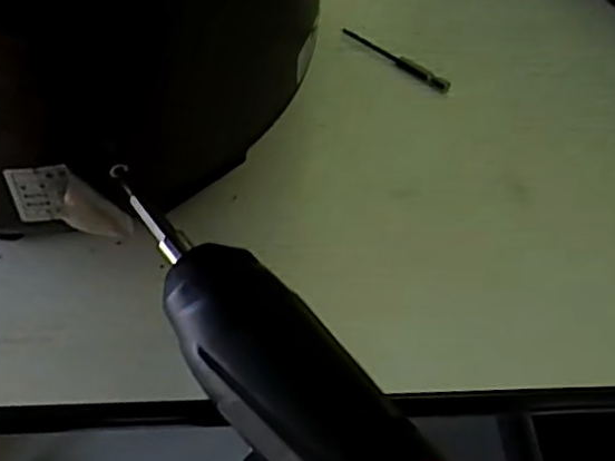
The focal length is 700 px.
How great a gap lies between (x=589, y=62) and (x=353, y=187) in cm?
17.3

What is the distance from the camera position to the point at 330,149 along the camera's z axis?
1.156 ft

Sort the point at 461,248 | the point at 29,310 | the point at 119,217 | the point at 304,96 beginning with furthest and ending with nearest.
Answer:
the point at 304,96
the point at 461,248
the point at 29,310
the point at 119,217

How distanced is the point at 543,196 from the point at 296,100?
0.13m

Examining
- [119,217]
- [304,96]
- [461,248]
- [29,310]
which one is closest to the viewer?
[119,217]

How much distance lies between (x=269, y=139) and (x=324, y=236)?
0.06 metres

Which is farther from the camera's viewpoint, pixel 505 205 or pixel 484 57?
pixel 484 57

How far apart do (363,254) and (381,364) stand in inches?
2.15

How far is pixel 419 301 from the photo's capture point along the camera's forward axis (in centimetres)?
30.9

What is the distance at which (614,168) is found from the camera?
0.36 m

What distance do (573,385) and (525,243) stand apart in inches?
2.76

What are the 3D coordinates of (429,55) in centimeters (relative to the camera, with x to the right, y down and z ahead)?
(6.9, -10.0, 40.0)

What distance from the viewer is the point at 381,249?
322mm

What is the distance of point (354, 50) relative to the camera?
1.310ft

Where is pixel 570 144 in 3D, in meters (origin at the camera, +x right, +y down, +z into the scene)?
(0.138, -0.045, 0.372)

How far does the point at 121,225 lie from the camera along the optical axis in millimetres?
266

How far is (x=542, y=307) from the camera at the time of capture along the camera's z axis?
309 mm

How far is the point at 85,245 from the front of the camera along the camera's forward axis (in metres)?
0.31

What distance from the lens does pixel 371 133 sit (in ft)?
1.19

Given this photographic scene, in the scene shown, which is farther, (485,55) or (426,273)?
(485,55)

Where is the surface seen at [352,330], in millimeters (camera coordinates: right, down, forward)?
(19, 42, 298)

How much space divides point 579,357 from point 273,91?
17.3cm

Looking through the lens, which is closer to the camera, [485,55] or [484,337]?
[484,337]
